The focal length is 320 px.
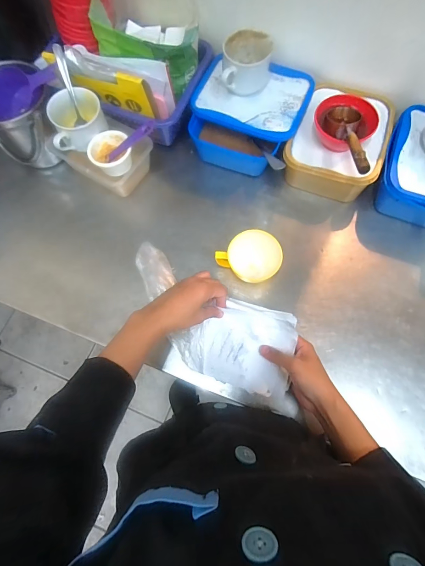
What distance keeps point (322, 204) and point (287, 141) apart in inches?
5.30

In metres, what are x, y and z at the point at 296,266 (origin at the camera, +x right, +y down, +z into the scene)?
(0.150, -0.029, 0.565)

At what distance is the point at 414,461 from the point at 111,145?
68.9 cm

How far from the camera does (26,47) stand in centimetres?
57.7

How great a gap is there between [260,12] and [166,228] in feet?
1.314

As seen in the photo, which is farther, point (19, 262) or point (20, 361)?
point (20, 361)

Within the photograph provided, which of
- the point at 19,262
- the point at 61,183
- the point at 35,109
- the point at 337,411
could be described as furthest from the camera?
the point at 61,183

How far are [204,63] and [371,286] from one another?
1.712 feet

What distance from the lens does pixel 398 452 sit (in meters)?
0.470

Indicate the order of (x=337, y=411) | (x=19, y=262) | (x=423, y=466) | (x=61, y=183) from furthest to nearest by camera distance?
(x=61, y=183) → (x=19, y=262) → (x=423, y=466) → (x=337, y=411)

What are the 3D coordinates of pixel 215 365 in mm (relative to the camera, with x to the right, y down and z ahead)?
(5, 127, 489)

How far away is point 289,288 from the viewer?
21.89 inches

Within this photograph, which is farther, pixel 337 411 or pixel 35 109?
pixel 35 109

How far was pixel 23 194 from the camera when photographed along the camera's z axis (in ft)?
2.081

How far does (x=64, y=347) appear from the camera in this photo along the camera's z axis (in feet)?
4.431

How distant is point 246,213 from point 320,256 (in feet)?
0.510

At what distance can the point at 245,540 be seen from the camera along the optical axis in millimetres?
175

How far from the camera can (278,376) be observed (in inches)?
18.57

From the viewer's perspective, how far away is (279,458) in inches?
11.40

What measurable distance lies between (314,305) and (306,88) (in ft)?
1.300

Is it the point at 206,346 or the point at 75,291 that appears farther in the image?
the point at 75,291

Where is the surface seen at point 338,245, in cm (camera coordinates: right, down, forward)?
(22.7, -6.7, 57.1)

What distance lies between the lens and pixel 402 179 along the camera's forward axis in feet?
1.748
